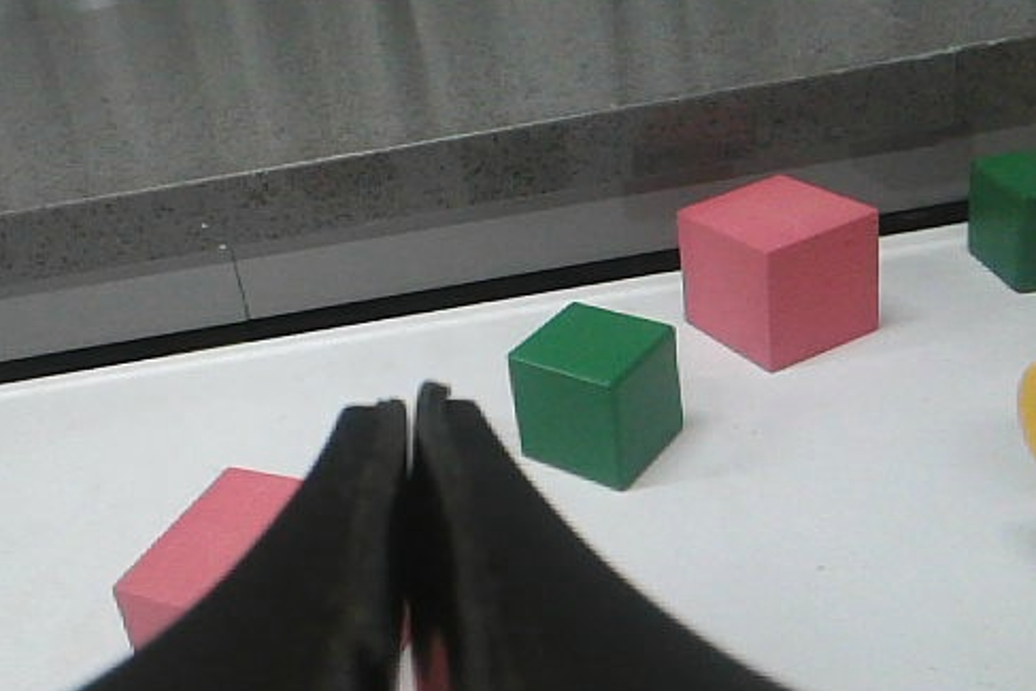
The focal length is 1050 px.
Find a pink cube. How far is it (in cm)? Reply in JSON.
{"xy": [777, 254], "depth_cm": 43.5}
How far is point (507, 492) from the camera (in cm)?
9.0
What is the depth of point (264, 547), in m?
0.082
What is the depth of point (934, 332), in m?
0.464
